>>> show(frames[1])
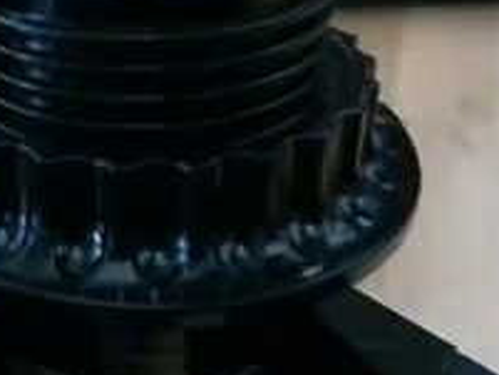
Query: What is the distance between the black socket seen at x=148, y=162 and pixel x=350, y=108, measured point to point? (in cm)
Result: 2.2 centimetres.
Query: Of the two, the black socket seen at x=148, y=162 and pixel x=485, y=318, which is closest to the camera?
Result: The black socket seen at x=148, y=162.
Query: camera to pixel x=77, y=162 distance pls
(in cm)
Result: 6.9 centimetres.
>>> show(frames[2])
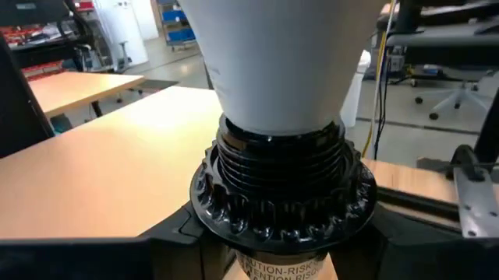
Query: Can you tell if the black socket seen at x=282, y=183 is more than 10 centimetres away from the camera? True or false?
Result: False.
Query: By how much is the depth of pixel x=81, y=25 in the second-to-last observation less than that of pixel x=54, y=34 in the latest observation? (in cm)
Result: 169.9 centimetres.
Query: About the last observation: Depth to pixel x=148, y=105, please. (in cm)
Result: 102.8 centimetres.
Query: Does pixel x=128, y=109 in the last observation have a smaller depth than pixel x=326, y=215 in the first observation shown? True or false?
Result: False.
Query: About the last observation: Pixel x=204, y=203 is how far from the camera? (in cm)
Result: 7.6 centimetres.
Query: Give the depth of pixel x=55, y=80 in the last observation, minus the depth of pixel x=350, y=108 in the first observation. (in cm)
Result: 137.2 centimetres.
